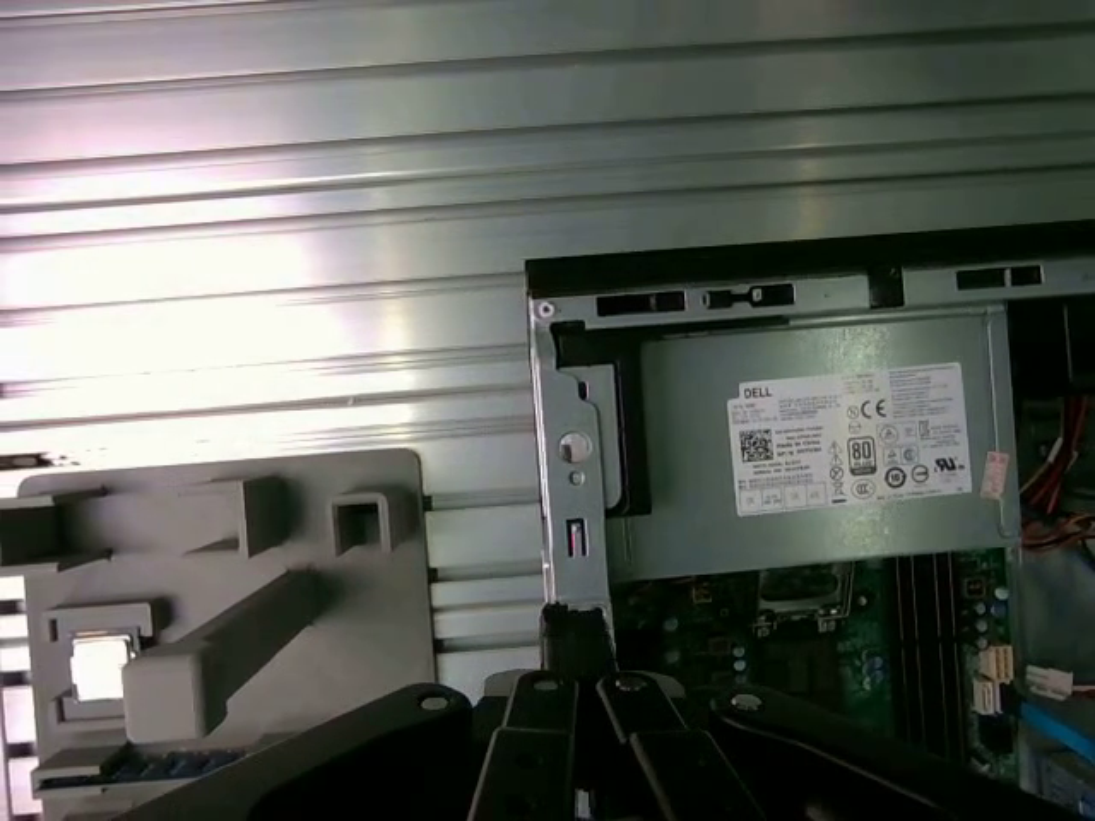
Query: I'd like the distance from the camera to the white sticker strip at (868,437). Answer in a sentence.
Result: It's roughly 8.6 inches from the lens.
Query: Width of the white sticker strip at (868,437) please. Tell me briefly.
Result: Just about 1.6 inches.
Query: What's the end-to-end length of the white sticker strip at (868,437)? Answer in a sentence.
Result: I'd put the white sticker strip at (868,437) at 3.0 inches.
